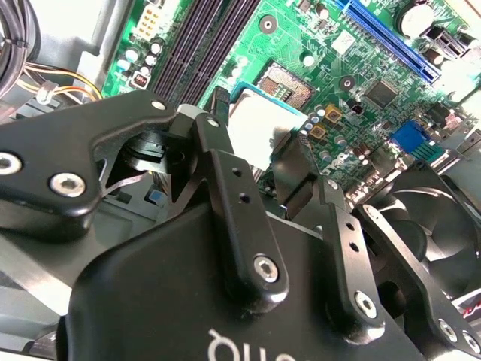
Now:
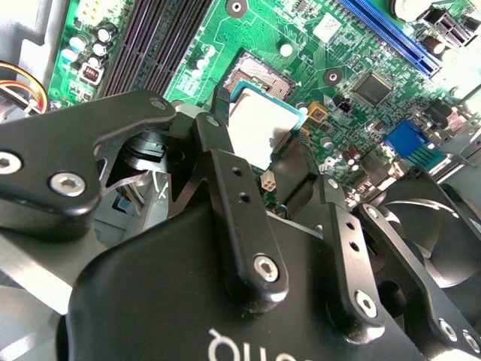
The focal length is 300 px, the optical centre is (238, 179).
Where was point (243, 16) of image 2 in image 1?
[273, 33]
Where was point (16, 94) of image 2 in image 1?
[75, 98]
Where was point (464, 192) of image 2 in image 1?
[460, 181]
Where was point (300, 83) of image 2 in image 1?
[318, 89]
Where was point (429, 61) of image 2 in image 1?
[430, 70]
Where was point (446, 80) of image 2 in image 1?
[444, 85]
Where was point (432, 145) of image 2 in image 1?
[433, 142]
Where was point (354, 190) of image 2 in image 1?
[363, 183]
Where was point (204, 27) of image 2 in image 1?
[239, 41]
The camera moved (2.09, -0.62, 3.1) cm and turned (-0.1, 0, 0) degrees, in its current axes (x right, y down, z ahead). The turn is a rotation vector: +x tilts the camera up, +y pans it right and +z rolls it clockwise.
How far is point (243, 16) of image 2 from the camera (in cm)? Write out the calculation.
Match in image 1: (273, 33)
Lens distortion: small
With the camera's turn undone = (273, 33) rotated by (0.1, 0, 0) degrees = (273, 32)
Shift in x = 273 - 243 = 30 px
Pixels from centre = 273 - 238 = 35 px
Depth = (focal length * move right - pixels from centre * move ahead) / shift = (300 * 2.09 - 35 * 3.1) / 30 = (627 - 108.5) / 30 = 518.5 / 30 = 17.3 cm
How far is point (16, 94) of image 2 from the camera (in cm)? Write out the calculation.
Match in image 1: (75, 98)
Lens distortion: small
With the camera's turn undone = (75, 98) rotated by (0.1, 0, 0) degrees = (75, 97)
Shift in x = 75 - 16 = 59 px
Pixels from centre = 75 - 238 = -163 px
Depth = (focal length * move right - pixels from centre * move ahead) / shift = (300 * 2.09 - (-163) * 3.1) / 59 = (627 - (-505.3)) / 59 = 1132.3 / 59 = 19.2 cm
